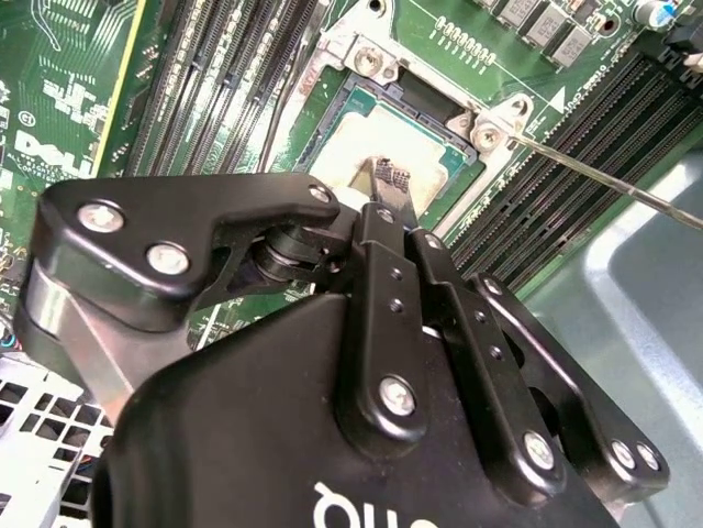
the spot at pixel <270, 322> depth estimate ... 7.8 cm
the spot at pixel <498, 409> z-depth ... 7.7 cm
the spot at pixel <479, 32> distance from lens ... 13.1 cm
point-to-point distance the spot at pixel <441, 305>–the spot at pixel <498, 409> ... 3.5 cm
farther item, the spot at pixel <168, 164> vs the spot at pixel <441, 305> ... the spot at pixel <168, 164>
